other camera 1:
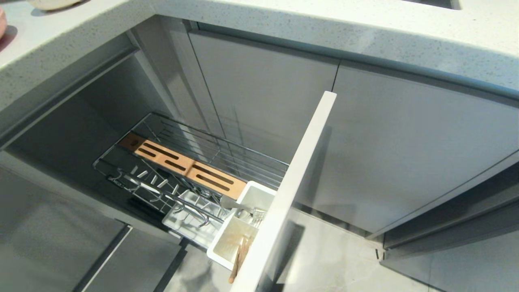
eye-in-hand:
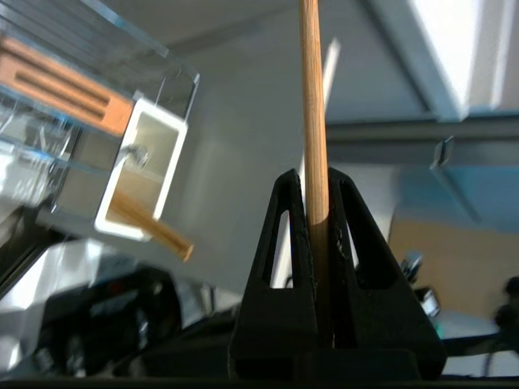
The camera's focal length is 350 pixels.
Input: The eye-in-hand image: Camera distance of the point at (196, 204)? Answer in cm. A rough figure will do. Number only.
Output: 46
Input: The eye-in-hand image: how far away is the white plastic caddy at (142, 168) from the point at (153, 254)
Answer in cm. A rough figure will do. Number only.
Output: 12
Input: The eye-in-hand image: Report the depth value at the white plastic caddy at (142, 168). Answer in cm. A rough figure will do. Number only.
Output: 49
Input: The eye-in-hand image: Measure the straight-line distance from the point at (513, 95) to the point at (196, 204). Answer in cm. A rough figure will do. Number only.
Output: 53
